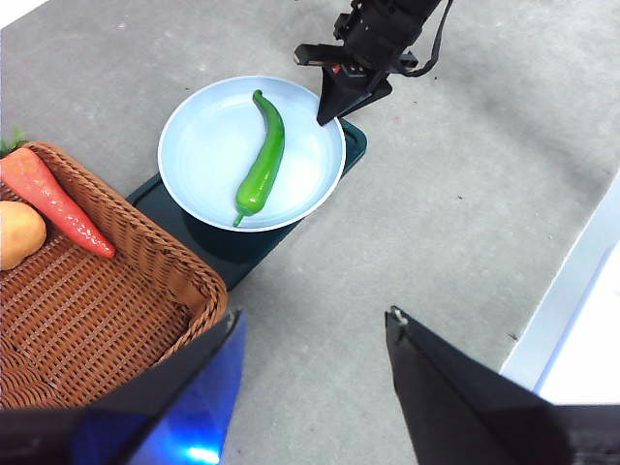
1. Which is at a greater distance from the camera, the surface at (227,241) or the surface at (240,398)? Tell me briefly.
It's the surface at (227,241).
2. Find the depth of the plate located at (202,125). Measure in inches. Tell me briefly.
It's 19.5 in away.
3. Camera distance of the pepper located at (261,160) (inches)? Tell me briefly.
18.4 in from the camera.
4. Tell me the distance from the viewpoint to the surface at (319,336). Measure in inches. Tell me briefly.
Maybe 16.8 in.
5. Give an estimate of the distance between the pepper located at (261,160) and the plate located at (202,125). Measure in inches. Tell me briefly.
Straight line: 3.4 in.
